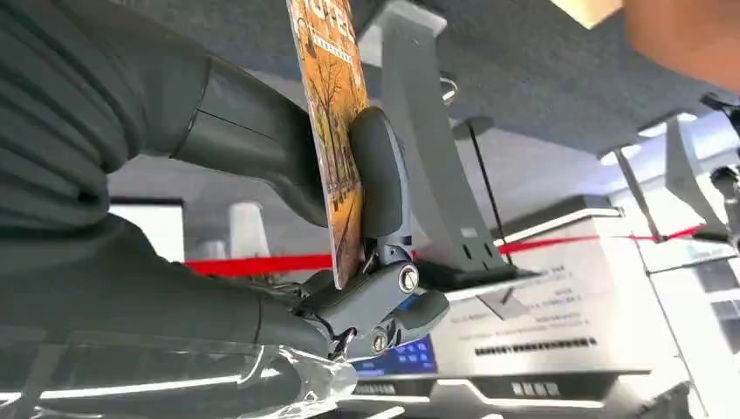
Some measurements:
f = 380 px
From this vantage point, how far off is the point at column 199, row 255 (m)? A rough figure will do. About 3.55 metres from the camera.
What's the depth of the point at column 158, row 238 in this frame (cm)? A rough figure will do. Somewhere near 246 centimetres.
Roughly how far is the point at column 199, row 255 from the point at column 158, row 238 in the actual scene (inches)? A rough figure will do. Close to 44 inches.
